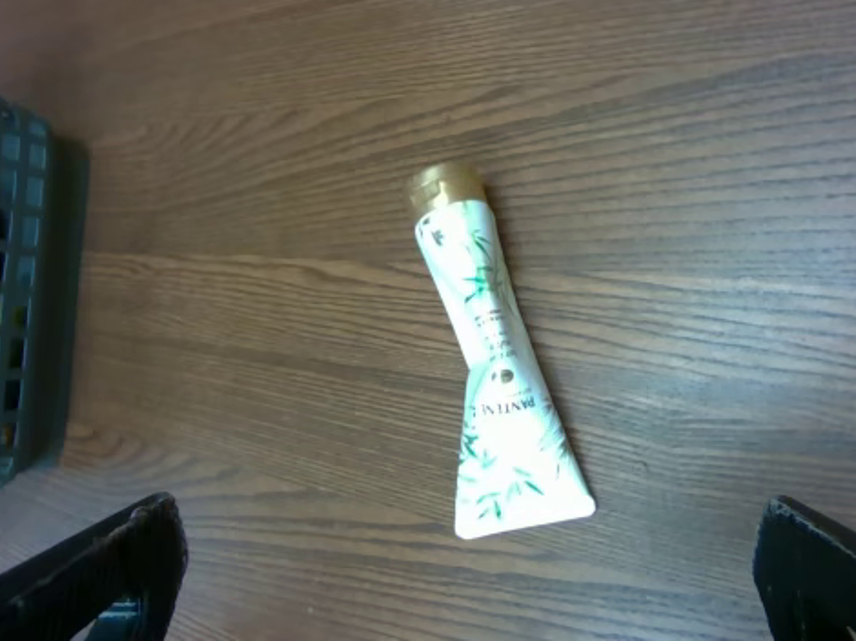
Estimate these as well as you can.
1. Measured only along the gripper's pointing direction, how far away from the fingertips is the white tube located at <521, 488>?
7 in
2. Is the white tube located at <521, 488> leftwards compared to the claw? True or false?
false
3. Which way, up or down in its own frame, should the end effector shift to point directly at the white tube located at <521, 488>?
down
